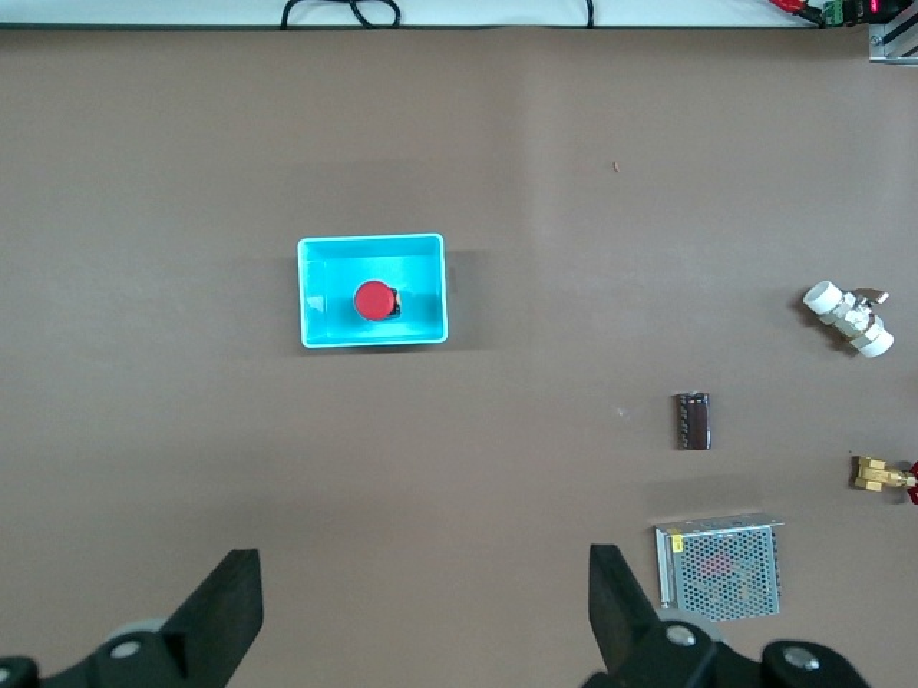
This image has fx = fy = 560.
The button located at <375, 298> relative to the end effector axis, up/down, as seen from the wrist camera? [inches]
up: 3.1
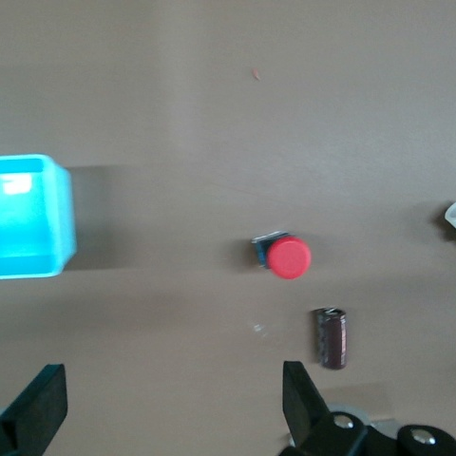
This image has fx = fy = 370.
The button located at <286, 256> relative to the end effector axis, up/down, as seen from the wrist camera? [inches]
up: 1.0
